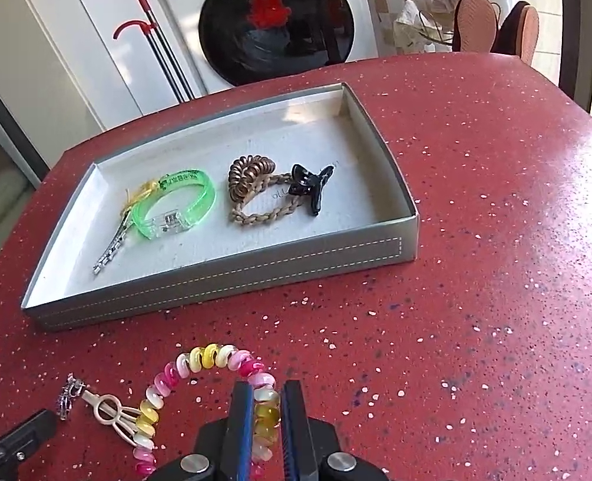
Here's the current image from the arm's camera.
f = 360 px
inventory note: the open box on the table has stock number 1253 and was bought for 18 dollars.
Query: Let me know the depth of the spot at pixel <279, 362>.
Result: Around 187 millimeters
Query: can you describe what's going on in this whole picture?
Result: a gripper is reaching toward a beaded bracelet with pink, yellow and white beads on a red speckled table. behind it is a shallow open box with a white inside, holding a green band, a coiled hair tie, a braided band and a black claw clip. a white appliance with a round dark door and some chairs are in the background.
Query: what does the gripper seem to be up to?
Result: picking up a beaded bracelet
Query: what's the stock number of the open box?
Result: the open box's stock number is 1253.
